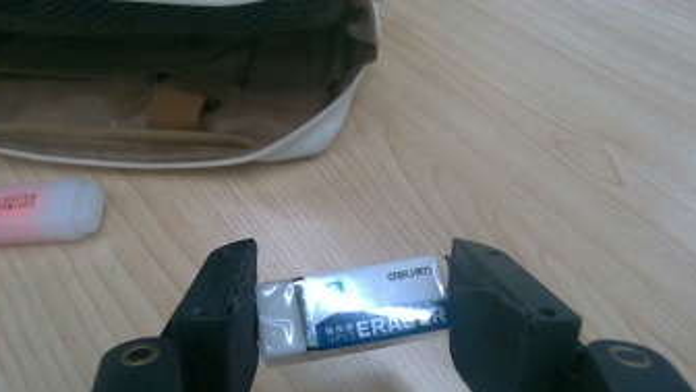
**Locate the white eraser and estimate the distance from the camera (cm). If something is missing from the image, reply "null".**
(357,305), 9 centimeters

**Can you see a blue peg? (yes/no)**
no

